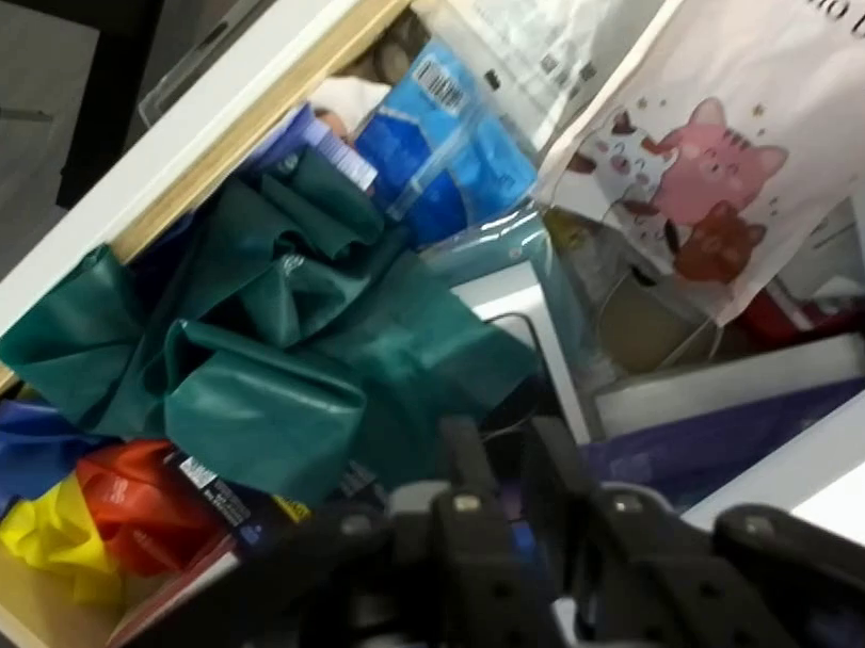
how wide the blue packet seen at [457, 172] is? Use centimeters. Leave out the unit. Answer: 8
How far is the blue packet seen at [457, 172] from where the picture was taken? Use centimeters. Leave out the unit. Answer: 46
